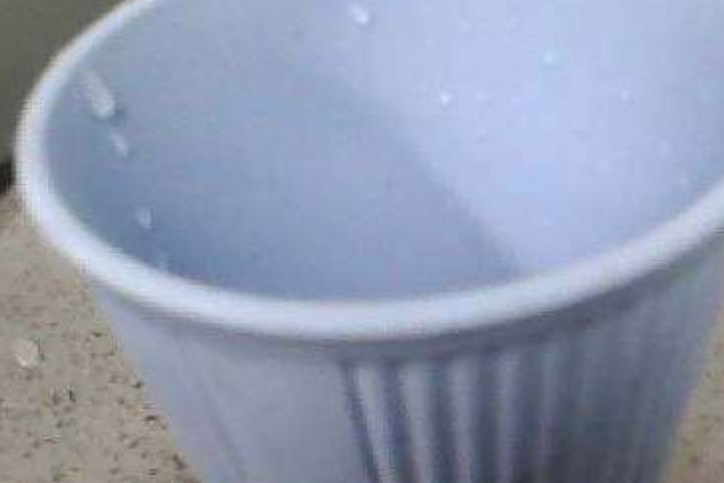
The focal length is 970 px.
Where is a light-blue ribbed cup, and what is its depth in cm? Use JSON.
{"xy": [399, 192], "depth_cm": 15.4}
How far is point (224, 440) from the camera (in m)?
0.100
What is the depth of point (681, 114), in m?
0.120
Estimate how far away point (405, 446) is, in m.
0.091
